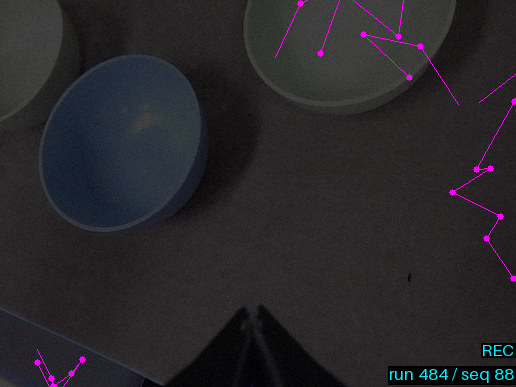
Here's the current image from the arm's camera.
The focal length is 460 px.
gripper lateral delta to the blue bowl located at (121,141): 11 centimetres left
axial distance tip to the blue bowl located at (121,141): 28 centimetres
